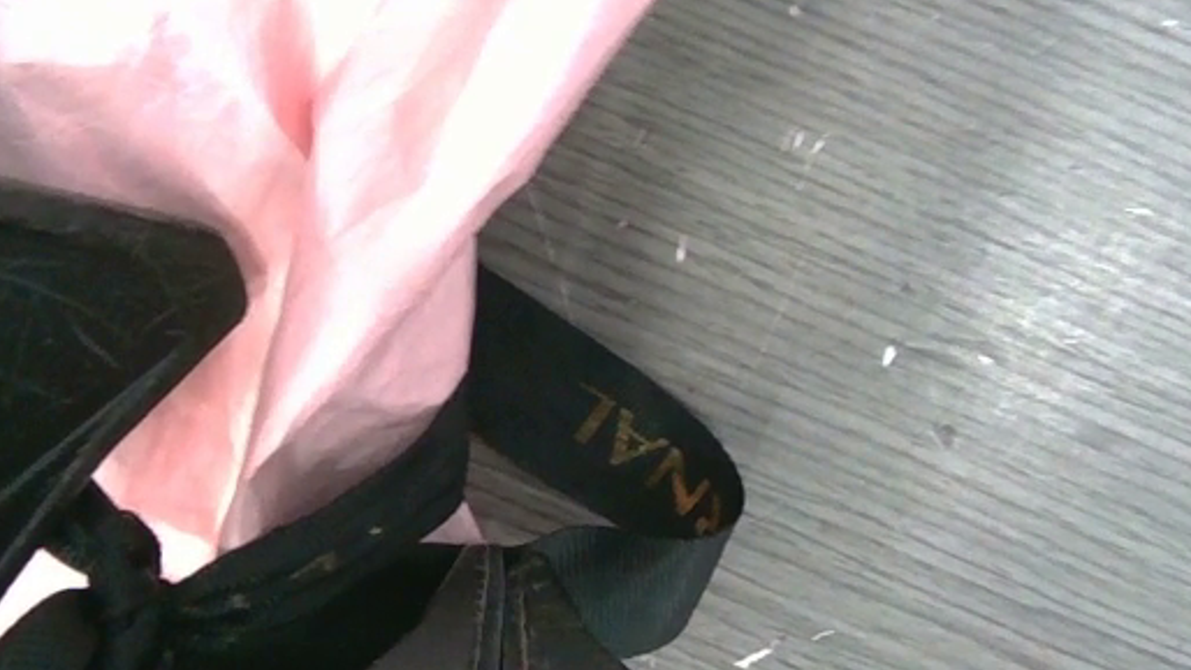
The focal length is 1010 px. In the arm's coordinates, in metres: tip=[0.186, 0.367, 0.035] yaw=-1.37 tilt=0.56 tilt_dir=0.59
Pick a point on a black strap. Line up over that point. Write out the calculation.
Black strap: at (557, 402)
Where the gripper would land: (536, 505)
Offset right in the image ~ 0.004 m
Offset up in the image ~ 0.021 m
Image right, in the arm's axes = (cos(yaw), sin(yaw)) = (cos(-1.37), sin(-1.37)) = (0.199, -0.980)
Image up, in the arm's axes = (-sin(yaw), cos(yaw)) = (0.980, 0.199)
Move = offset right * image right + offset up * image up = 0.004 * (0.199, -0.980) + 0.021 * (0.980, 0.199) = (0.021, 0.000) m
Target = tip + move = (0.186, 0.367) + (0.021, 0.000) = (0.207, 0.367) m
Distance to move = sqrt(0.021**2 + 0.000**2) = 0.021 m
Lined up already (within 0.02 m)? 0.021 >= 0.02, so no
